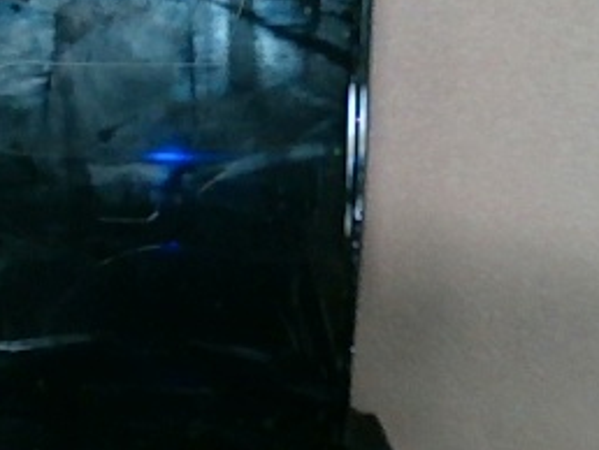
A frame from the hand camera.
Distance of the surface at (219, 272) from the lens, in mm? Depth: 142 millimetres.
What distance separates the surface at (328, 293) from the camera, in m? Depth: 0.144 metres.
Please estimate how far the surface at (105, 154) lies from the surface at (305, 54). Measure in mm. approx 34 millimetres
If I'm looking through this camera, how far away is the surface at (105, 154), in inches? About 5.4 inches from the camera.
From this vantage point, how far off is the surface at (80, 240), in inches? Approximately 5.4 inches.
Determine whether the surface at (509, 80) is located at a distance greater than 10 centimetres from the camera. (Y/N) Y
